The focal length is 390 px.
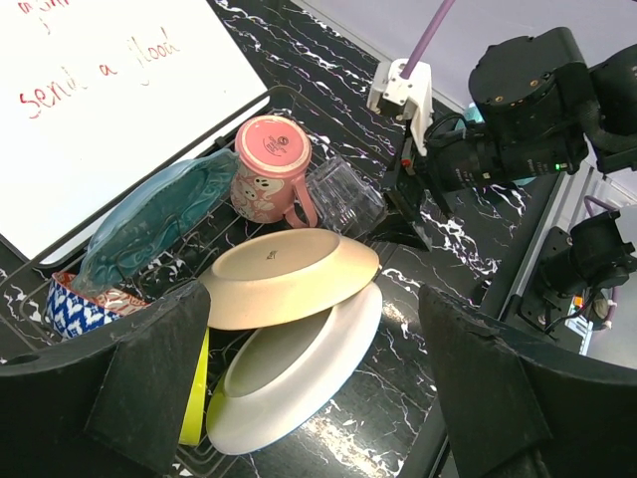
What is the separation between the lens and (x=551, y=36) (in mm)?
255

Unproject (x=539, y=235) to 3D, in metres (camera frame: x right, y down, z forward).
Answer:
(0.371, -0.012, 0.650)

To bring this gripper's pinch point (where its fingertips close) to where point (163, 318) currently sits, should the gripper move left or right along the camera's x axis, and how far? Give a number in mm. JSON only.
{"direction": "left", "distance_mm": 41}

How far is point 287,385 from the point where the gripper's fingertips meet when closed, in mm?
167

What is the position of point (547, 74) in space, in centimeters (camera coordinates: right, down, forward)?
(14.9, -11.0, 25.0)

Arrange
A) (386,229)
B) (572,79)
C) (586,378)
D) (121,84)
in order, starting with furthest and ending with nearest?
(121,84)
(386,229)
(572,79)
(586,378)

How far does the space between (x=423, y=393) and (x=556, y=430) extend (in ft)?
1.510

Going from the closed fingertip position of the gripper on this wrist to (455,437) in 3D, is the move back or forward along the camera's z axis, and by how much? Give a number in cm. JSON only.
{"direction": "back", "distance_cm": 3.7}

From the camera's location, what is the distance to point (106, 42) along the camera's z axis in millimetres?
473

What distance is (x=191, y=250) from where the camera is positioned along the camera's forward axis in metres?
0.500

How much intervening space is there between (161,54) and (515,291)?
61.1 cm

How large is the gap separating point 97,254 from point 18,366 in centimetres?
28.2

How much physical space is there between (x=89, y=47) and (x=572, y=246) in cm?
68.0

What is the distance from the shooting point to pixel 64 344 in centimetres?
8.9

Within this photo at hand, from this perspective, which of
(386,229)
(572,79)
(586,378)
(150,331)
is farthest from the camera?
(386,229)

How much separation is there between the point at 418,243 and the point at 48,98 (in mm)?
436

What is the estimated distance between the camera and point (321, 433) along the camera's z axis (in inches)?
17.30

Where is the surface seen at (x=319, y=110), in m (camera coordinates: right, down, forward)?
(0.000, -0.228, 0.666)

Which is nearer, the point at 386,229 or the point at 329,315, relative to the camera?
the point at 329,315

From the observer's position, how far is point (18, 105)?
16.08 inches

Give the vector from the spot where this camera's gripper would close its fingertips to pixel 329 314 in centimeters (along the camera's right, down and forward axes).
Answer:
(1.0, 4.2, 18.5)

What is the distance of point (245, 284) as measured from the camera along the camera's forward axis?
0.341 m

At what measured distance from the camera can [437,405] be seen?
486mm

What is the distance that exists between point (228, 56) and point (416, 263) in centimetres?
42.0

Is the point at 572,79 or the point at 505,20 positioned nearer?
the point at 572,79

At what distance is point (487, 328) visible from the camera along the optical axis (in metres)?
0.100

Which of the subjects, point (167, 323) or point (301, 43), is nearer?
point (167, 323)
